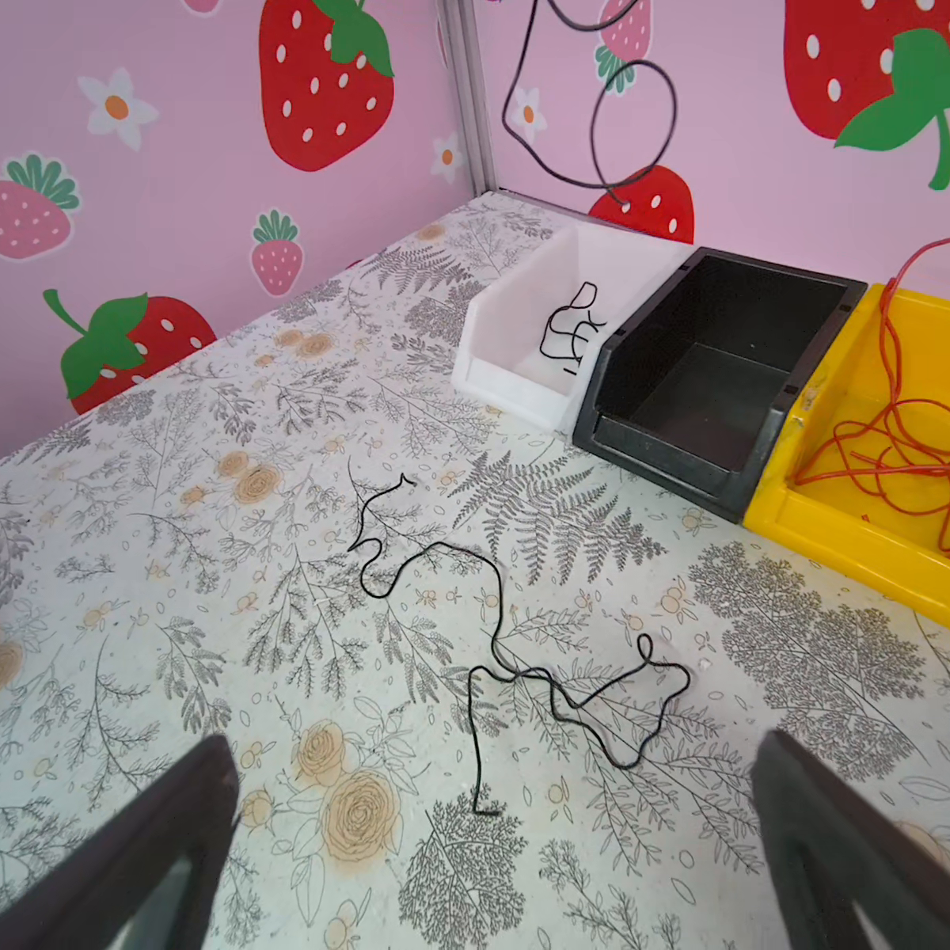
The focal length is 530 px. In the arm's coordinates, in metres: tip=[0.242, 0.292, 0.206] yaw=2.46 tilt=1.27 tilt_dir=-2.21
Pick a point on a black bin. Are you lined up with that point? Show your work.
Black bin: pixel (707, 364)
Spot straight below the gripper: (552, 932)
Error right in the image ~ 0.159 m
Error up in the image ~ 0.341 m
Image right, in the arm's axes = (cos(yaw), sin(yaw)) = (cos(2.46), sin(2.46)) = (-0.777, 0.630)
Image up, in the arm's axes = (-sin(yaw), cos(yaw)) = (-0.630, -0.777)
Move = error right * image right + error up * image up = 0.159 * (-0.777, 0.630) + 0.341 * (-0.630, -0.777) = (-0.338, -0.165) m
Target = tip + move = (0.242, 0.292) + (-0.338, -0.165) = (-0.096, 0.127) m
Distance to move = sqrt((-0.338)**2 + (-0.165)**2) = 0.376 m
Lined up (within 0.02 m)? 0.376 >= 0.02, so no
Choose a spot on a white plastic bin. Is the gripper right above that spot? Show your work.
White plastic bin: pixel (612, 265)
Spot straight below the gripper: (552, 932)
Error right in the image ~ 0.092 m
Error up in the image ~ 0.423 m
Image right, in the arm's axes = (cos(yaw), sin(yaw)) = (cos(2.46), sin(2.46)) = (-0.777, 0.630)
Image up, in the arm's axes = (-sin(yaw), cos(yaw)) = (-0.630, -0.777)
Move = error right * image right + error up * image up = 0.092 * (-0.777, 0.630) + 0.423 * (-0.630, -0.777) = (-0.338, -0.271) m
Target = tip + move = (0.242, 0.292) + (-0.338, -0.271) = (-0.096, 0.021) m
Distance to move = sqrt((-0.338)**2 + (-0.271)**2) = 0.433 m
Lined up (within 0.02 m)? 0.433 >= 0.02, so no
